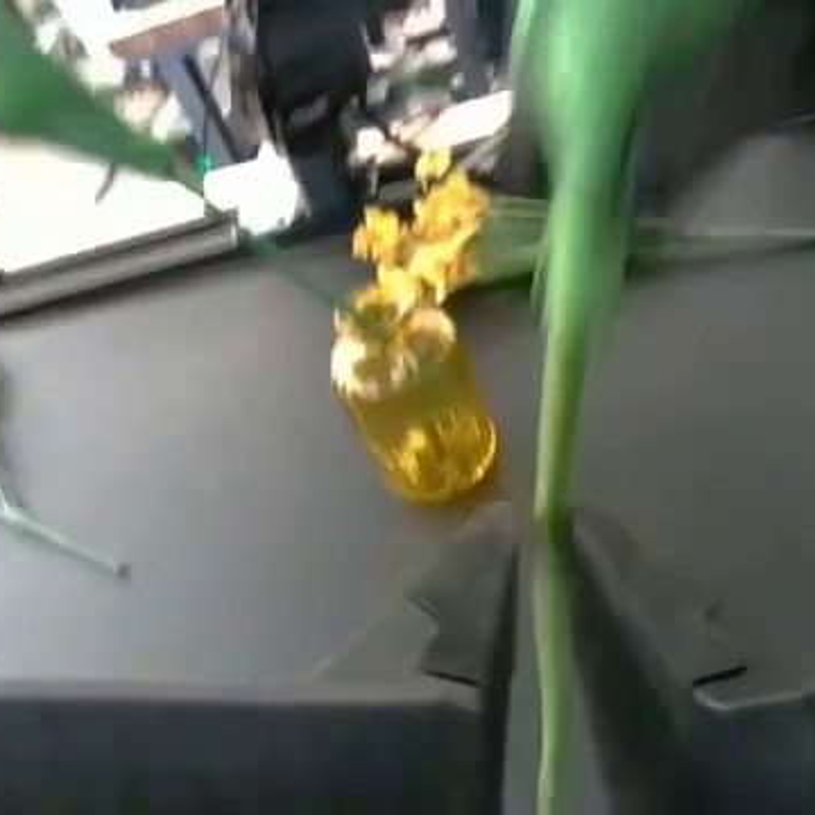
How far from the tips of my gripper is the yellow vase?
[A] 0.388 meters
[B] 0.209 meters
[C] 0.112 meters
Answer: B
